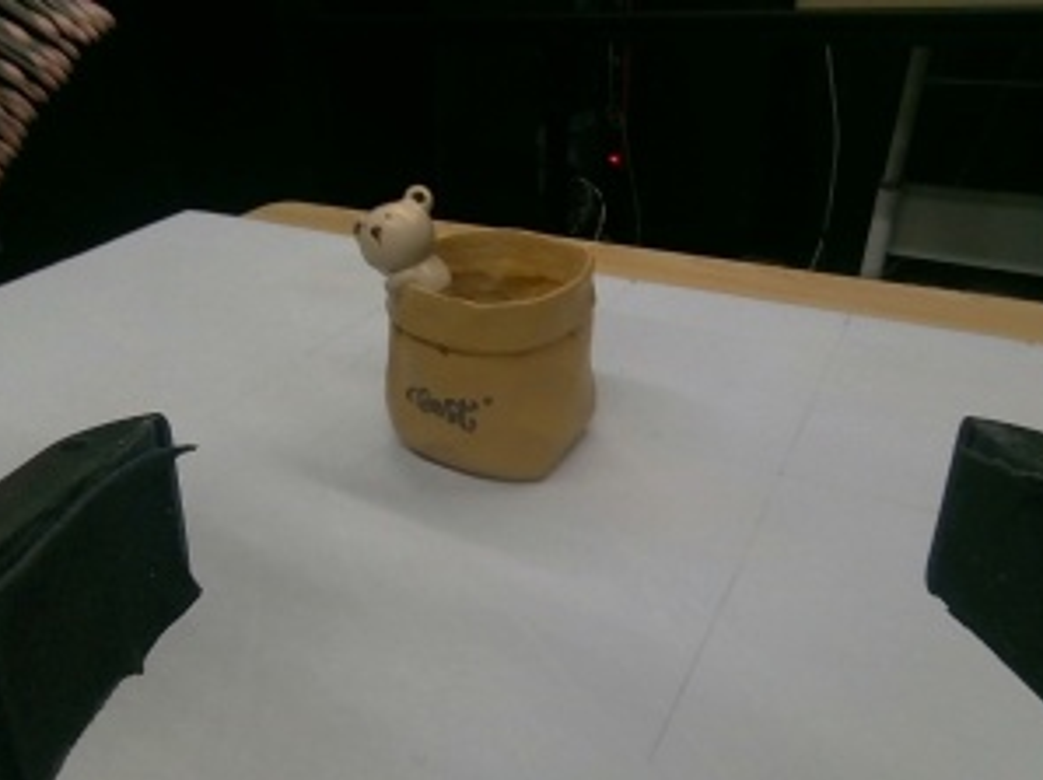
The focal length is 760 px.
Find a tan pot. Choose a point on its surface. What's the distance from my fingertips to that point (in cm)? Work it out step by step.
Where the fingertips would meet: pixel (551, 463), depth ≈ 11.2 cm
Tan pot: pixel (498, 362), depth ≈ 26.4 cm
Ahead = object depth - fingertip depth = 26.4 - 11.2 = 15.2 cm
Right of the fingertips ≈ -0.6 cm
Down from the fingertips ≈ -2.6 cm
Distance = √(ahead² + right² + down²) = √(15.2² + (-0.6)² + (-2.6)²) = 15.4 cm
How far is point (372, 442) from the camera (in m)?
0.325
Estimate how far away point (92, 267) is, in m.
0.520
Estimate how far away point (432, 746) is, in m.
0.202
